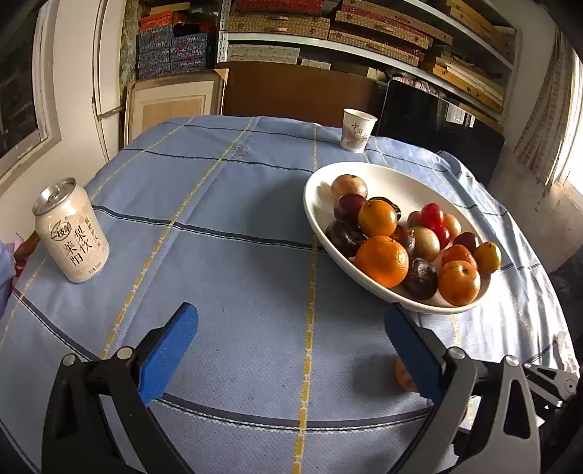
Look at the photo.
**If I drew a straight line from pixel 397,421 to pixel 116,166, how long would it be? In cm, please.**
48.8 centimeters.

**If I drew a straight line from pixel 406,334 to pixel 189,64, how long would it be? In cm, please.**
153.7 centimeters.

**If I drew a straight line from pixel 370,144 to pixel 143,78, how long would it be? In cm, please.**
147.7 centimeters.

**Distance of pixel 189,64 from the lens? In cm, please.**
97.6 centimeters.

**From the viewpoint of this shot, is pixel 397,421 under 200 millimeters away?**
Yes.

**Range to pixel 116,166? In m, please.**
0.293 meters.

